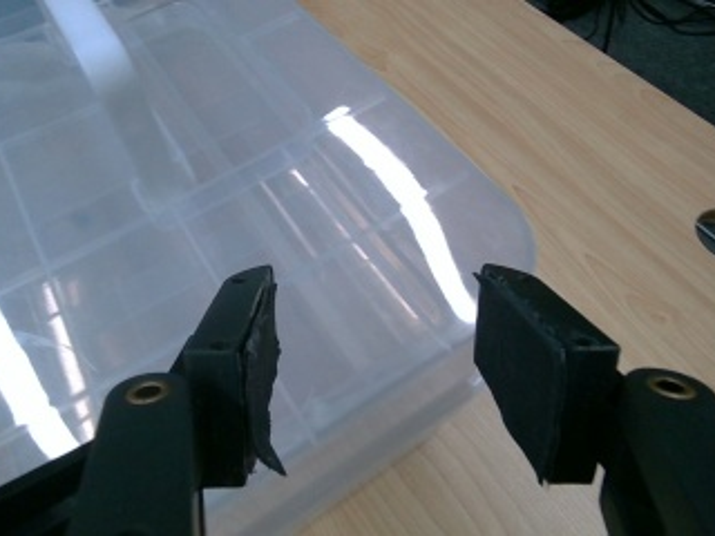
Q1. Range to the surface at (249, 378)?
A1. 0.07m

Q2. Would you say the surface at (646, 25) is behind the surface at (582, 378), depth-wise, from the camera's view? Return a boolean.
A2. True

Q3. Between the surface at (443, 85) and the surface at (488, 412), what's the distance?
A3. 0.30m

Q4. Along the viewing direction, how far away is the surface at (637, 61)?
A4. 1.47m

